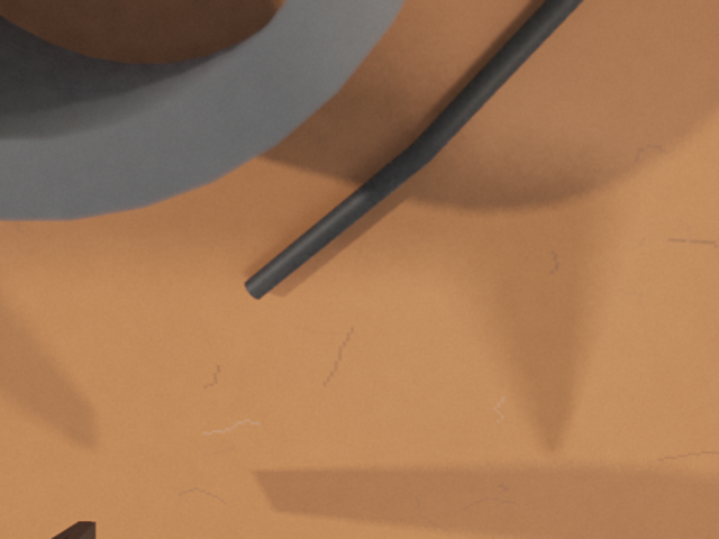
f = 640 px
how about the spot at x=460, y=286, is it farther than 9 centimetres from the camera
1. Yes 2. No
1
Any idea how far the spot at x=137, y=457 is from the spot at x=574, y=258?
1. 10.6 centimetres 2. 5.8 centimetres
1
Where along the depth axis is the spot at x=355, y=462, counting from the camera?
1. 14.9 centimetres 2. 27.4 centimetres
1
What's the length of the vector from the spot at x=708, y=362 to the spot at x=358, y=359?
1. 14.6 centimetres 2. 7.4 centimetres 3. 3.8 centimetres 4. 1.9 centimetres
2
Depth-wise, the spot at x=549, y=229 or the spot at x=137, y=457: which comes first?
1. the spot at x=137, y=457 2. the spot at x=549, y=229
2
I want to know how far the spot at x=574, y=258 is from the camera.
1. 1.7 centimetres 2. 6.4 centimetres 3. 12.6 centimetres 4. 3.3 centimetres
3
